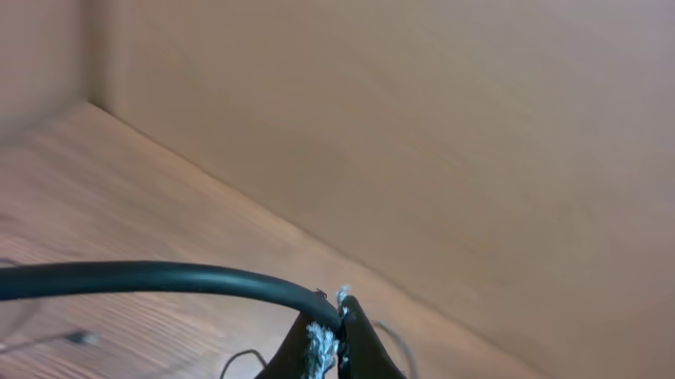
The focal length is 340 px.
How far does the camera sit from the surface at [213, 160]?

Depth: 0.69m.

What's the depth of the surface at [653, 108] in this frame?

Looks like 0.40m.

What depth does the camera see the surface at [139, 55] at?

Its depth is about 0.57m.

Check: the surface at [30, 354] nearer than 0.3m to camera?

no

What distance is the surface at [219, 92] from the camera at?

0.57m or so.

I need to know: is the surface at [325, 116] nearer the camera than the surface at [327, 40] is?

no

